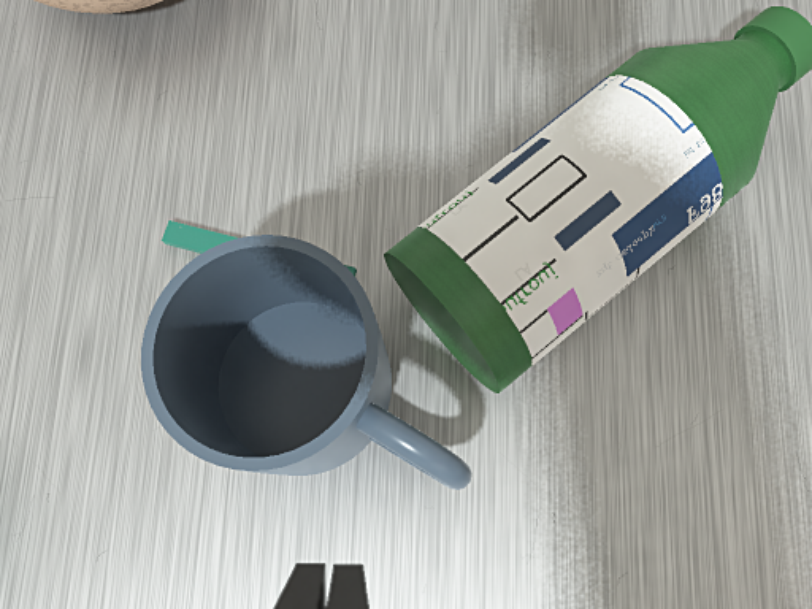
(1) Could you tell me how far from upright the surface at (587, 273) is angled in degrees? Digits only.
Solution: 45
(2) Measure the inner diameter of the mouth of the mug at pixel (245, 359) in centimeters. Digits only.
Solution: 6.8
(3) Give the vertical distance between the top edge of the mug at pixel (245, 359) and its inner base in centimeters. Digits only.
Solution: 6.6
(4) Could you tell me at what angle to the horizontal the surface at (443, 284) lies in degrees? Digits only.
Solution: 6
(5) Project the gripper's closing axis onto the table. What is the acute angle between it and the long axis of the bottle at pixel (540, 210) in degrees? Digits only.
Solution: 40
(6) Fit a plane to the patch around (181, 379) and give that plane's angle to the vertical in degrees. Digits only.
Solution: 1
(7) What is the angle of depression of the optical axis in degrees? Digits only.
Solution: 75
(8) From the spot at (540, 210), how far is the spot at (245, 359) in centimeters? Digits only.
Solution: 13.3
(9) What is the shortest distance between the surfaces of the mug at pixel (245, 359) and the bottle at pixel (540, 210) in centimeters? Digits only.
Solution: 1.7
